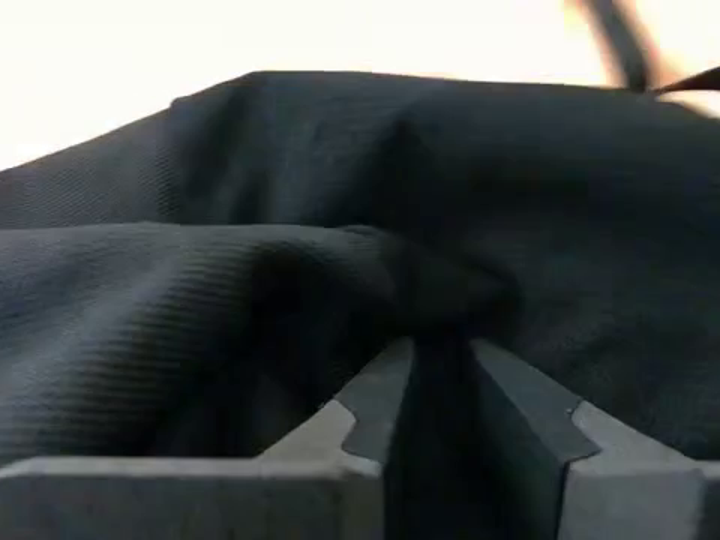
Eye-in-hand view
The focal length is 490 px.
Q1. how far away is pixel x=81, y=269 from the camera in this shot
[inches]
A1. Depth: 4.0 inches.

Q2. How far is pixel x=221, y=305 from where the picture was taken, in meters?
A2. About 0.092 meters.

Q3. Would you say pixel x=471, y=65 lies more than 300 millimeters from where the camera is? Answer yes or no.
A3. No

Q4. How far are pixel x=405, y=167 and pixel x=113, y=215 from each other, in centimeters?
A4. Looks like 7.6 centimeters.

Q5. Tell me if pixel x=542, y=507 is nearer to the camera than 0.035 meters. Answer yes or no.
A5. No

